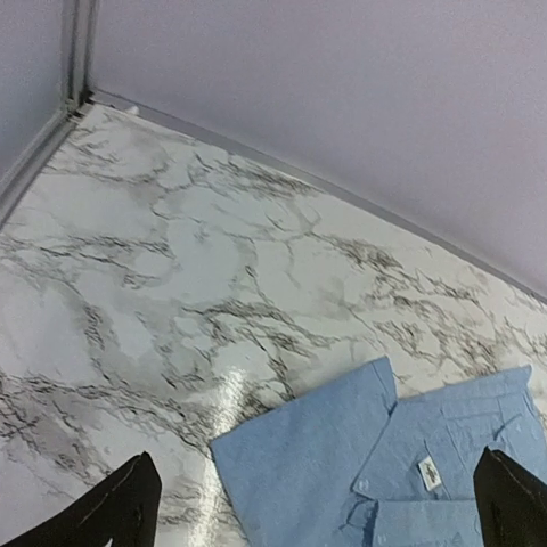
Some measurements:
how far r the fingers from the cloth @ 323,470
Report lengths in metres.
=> Looks like 0.235 m.
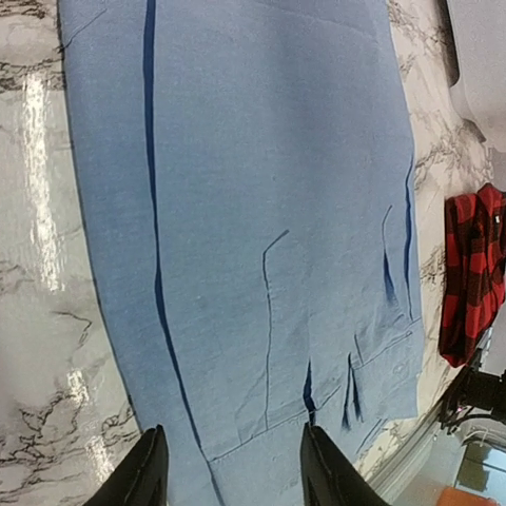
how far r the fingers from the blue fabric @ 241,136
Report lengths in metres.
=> Looks like 0.134 m.
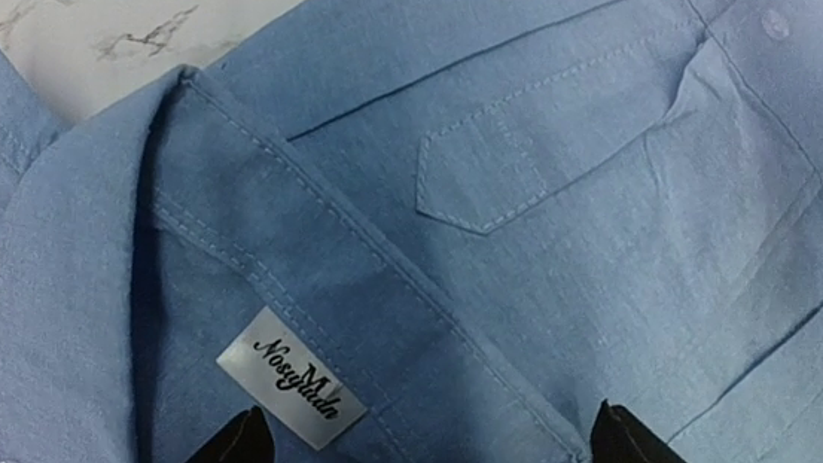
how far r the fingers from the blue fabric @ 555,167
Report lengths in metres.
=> Looks like 0.075 m.
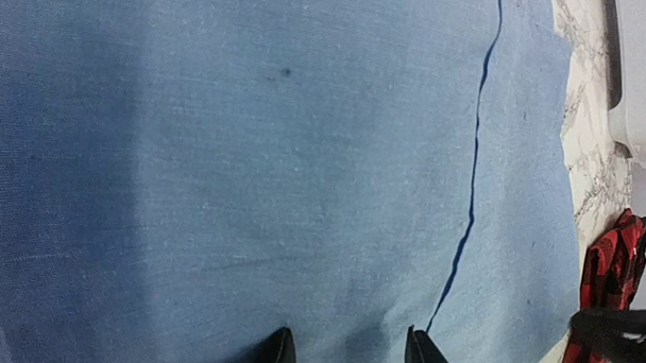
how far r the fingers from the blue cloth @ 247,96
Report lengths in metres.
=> Looks like 0.073 m.
